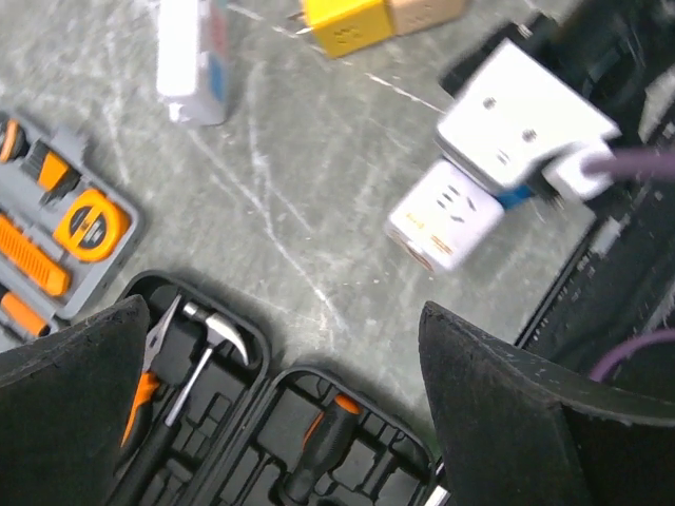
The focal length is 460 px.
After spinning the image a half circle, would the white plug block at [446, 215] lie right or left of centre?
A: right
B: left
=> B
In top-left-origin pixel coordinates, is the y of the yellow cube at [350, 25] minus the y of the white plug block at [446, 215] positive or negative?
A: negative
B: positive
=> A
